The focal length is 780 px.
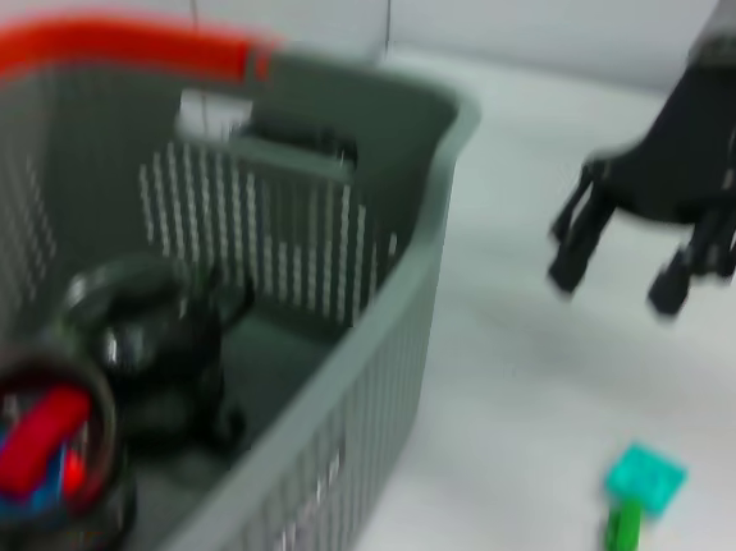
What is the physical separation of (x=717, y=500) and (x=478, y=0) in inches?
24.76

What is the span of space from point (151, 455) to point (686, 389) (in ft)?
1.016

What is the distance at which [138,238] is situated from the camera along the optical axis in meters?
0.482

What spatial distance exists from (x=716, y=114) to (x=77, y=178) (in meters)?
0.341

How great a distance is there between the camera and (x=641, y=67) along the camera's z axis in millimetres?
848

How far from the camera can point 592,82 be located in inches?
33.74

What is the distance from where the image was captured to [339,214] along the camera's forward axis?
1.385 ft

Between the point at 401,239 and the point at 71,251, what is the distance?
0.687ft

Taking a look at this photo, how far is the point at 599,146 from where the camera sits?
73.2 centimetres

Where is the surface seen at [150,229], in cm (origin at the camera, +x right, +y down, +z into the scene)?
(-13.4, -2.8, 47.8)

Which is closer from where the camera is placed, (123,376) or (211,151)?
(123,376)

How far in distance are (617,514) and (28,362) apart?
0.927ft

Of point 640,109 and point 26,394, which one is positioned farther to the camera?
point 640,109

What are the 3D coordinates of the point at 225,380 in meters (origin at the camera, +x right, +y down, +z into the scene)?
(-0.083, 0.062, 0.455)

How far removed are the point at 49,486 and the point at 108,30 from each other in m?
0.239

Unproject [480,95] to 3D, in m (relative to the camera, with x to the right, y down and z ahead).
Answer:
(0.117, -0.189, 0.820)

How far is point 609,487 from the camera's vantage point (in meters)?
0.403

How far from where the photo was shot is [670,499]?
15.45 inches

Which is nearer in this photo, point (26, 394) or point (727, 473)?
point (26, 394)

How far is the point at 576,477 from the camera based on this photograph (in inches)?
16.26

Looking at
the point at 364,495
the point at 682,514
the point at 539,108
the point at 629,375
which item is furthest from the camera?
the point at 539,108

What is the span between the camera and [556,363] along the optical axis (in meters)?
0.485

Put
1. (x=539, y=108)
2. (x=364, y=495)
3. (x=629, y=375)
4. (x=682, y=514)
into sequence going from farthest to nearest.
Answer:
(x=539, y=108) > (x=629, y=375) > (x=682, y=514) > (x=364, y=495)
